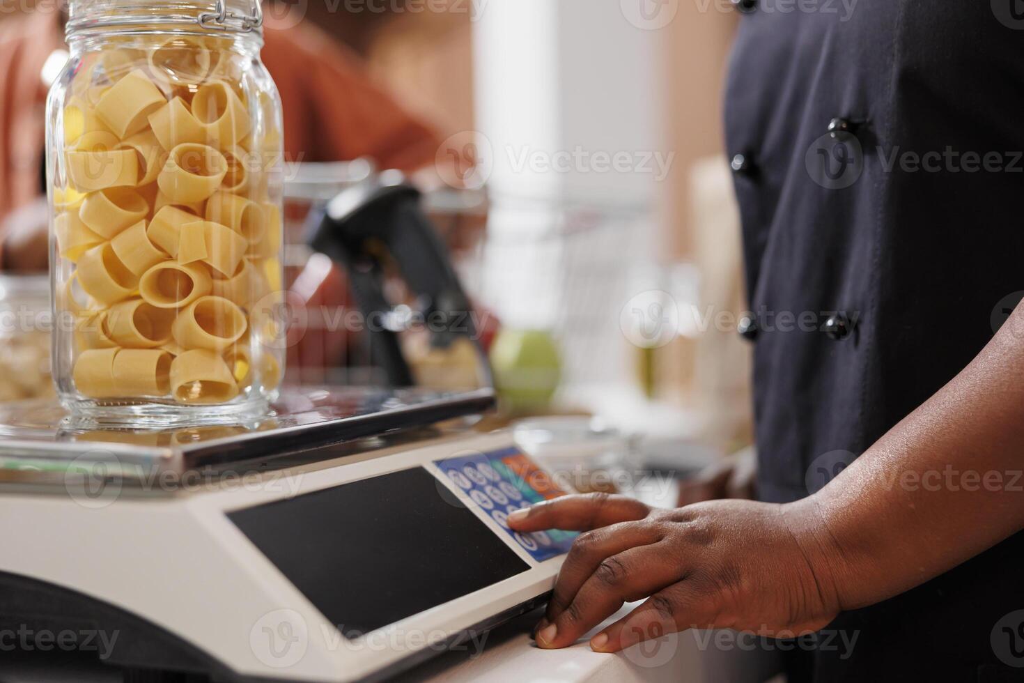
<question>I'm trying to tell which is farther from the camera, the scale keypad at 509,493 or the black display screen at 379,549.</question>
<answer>The scale keypad.</answer>
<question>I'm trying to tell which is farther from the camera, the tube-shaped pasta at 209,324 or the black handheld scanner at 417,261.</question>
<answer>The black handheld scanner.</answer>
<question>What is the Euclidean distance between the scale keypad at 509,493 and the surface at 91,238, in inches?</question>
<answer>Around 8.2 inches.</answer>
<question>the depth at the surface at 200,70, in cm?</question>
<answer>Around 64.1 centimeters.</answer>
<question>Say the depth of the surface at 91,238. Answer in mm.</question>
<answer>Around 633 millimeters.</answer>
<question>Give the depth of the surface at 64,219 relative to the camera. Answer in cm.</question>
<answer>Around 64.8 centimeters.</answer>
